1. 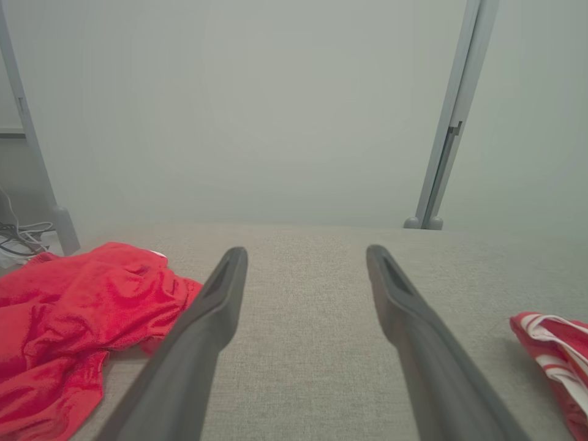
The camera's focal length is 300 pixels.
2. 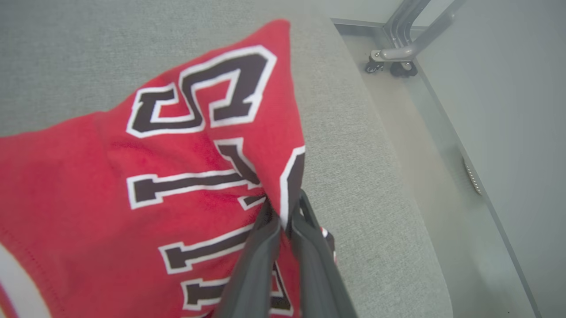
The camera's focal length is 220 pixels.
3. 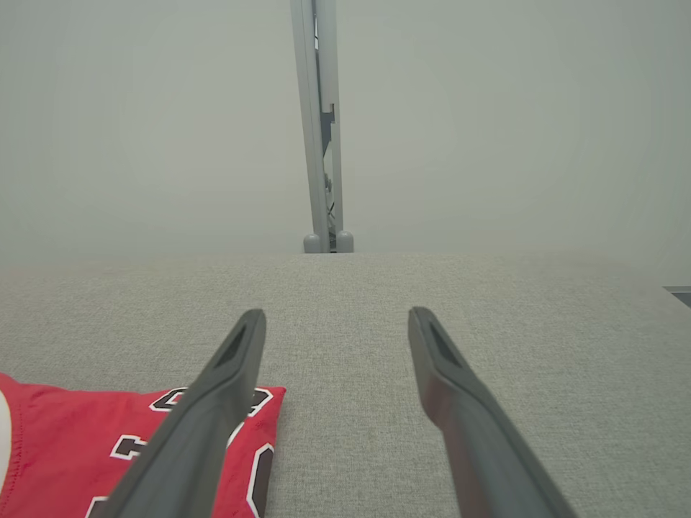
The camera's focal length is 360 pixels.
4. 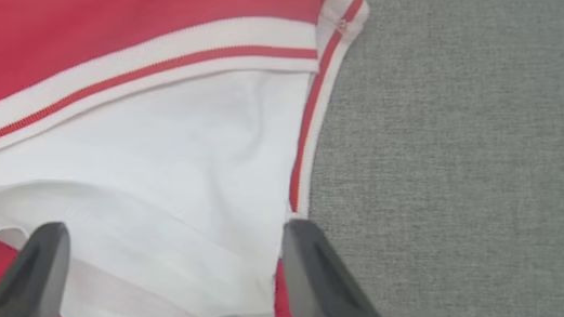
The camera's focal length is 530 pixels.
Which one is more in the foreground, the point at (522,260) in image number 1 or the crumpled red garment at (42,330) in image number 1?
The crumpled red garment at (42,330) in image number 1
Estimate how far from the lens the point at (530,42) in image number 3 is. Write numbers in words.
Sixty-four centimetres
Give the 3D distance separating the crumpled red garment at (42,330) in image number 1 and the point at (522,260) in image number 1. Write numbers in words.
Fifty-three centimetres
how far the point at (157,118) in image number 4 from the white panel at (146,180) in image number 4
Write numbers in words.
Two centimetres
